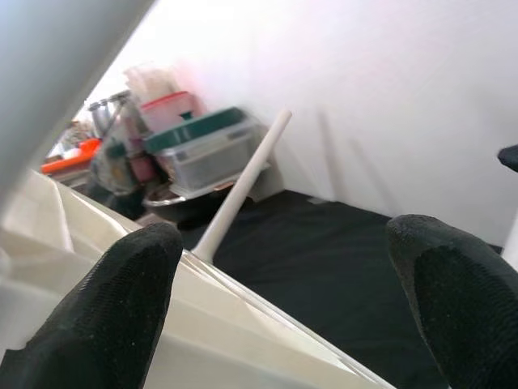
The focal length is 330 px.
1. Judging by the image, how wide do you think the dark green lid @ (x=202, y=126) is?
5.8 cm
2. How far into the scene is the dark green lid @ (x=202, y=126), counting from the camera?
99.1 cm
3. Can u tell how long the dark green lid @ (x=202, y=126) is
32.3 cm
